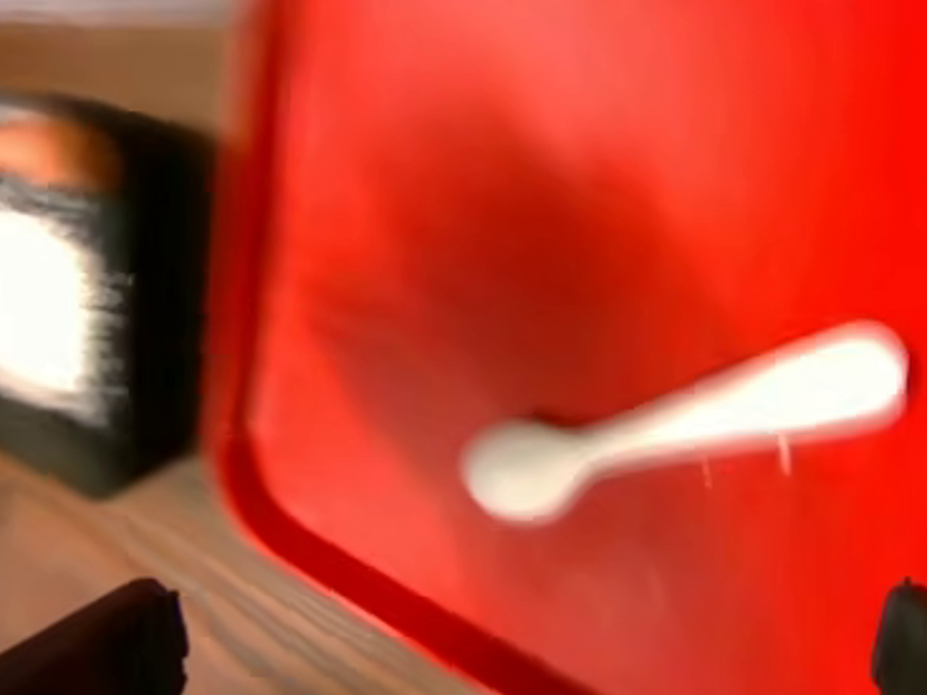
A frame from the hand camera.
* **the red tray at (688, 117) horizontal side vs hand:** Right
* **end effector approach distance the red tray:** 6.8 in
* **in-hand camera vertical offset from the gripper axis to the red tray:** Up 1.0 in
* **jaw tip to the white spoon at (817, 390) distance:** 6.3 in
